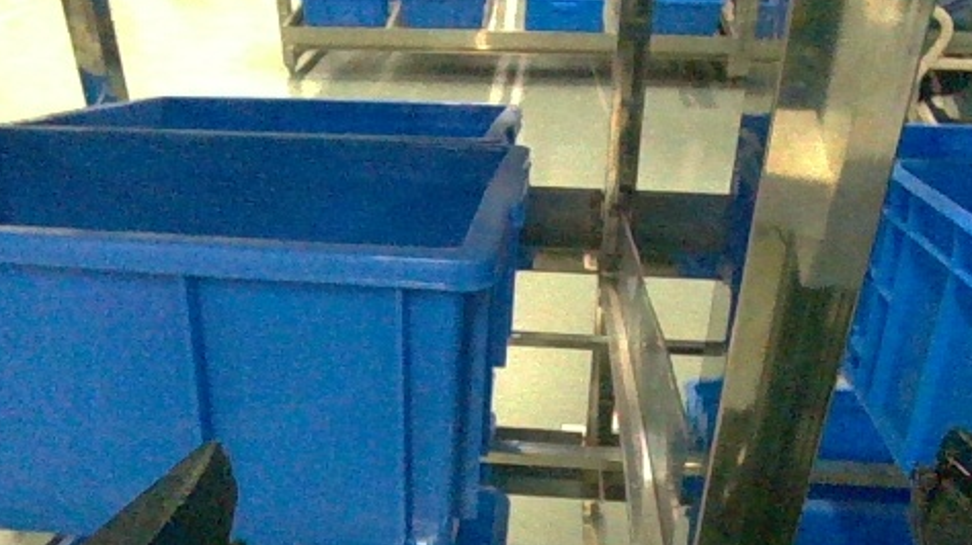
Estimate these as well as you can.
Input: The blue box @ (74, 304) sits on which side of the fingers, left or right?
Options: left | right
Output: left
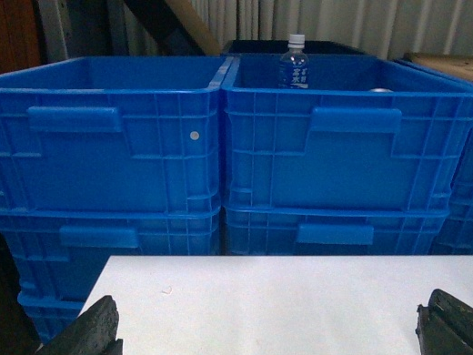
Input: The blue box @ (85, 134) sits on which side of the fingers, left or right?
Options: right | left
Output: left
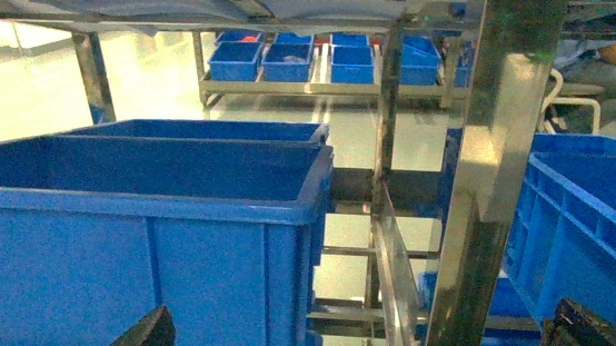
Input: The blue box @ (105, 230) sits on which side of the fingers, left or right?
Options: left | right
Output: left
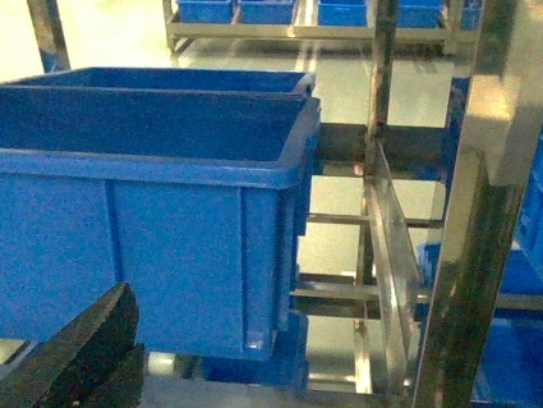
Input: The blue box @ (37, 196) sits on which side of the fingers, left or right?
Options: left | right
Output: left
